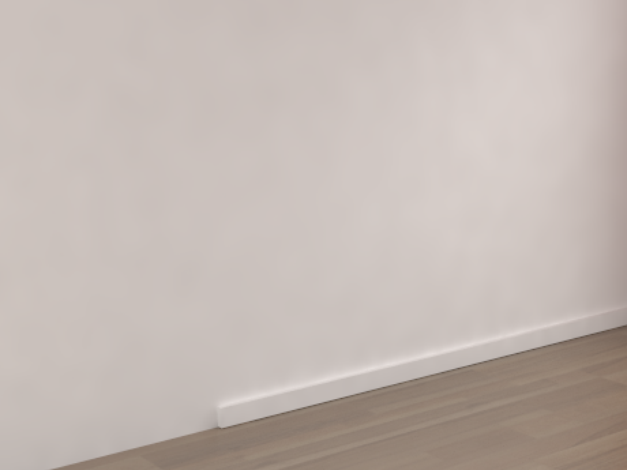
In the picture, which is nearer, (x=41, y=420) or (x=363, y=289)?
(x=41, y=420)

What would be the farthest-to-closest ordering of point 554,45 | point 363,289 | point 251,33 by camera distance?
point 554,45, point 363,289, point 251,33

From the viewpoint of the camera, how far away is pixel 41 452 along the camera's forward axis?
3115 millimetres

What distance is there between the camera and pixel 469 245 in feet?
12.8

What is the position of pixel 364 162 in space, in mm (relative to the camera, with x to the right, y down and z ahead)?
(152, -212, 3604)

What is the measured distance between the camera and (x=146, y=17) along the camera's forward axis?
3.12 metres

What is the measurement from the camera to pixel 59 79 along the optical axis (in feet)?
9.85

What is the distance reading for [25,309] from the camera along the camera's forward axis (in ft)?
9.96

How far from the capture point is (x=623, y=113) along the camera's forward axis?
4250mm

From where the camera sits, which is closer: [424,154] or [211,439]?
[211,439]

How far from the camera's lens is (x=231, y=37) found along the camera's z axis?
327 cm

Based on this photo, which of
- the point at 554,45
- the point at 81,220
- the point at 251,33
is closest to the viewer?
the point at 81,220

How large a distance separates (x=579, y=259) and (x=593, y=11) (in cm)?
84

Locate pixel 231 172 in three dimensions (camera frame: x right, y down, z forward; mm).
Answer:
(-225, -169, 3334)

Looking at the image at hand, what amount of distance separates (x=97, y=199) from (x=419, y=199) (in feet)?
3.57

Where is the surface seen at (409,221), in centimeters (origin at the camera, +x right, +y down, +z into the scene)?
(30, -4, 374)

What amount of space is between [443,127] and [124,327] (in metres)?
1.21

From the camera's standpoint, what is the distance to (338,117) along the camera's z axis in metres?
3.52

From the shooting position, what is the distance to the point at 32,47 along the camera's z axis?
295 centimetres

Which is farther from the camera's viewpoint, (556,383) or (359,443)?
(556,383)

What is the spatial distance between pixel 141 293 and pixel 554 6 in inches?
66.8

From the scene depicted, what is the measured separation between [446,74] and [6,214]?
146 cm

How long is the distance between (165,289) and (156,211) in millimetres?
215
